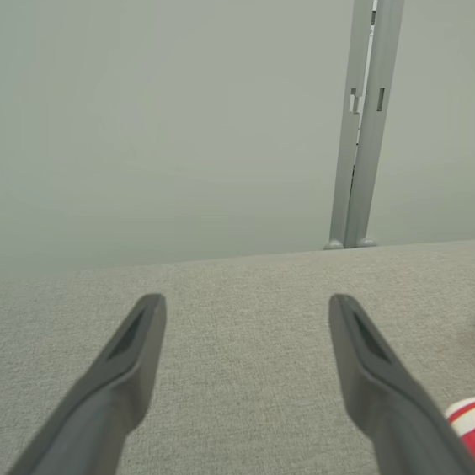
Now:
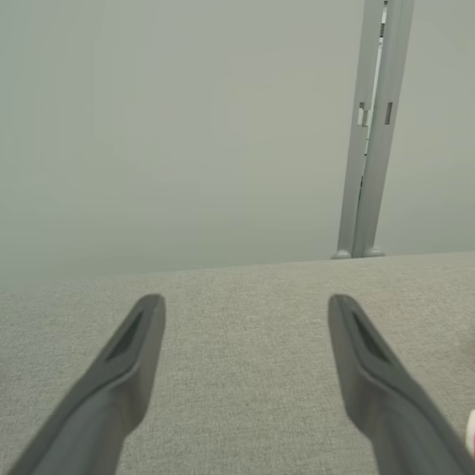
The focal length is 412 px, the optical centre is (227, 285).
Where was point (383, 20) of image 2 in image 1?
[374, 8]
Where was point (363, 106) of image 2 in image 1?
[354, 92]
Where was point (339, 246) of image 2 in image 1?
[331, 236]
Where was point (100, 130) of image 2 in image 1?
[84, 118]
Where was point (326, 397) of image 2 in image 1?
[321, 394]
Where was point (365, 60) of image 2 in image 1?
[356, 44]
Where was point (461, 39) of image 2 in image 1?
[455, 22]
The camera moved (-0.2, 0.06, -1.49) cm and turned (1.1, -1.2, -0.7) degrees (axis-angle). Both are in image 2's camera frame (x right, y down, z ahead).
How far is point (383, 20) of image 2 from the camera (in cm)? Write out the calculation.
In image 1: (374, 8)
Lens distortion: too large to triangulate
Depth by eye ≈ 59.9 cm
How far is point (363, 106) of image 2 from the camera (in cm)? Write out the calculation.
In image 1: (354, 92)
Lens distortion: small
With the camera's turn undone = (354, 92) rotated by (-1.1, 1.2, 0.7) degrees = (365, 102)
Shift in y = 102 - 106 = -4 px, too small to triangulate
Depth by eye ≈ 65.4 cm
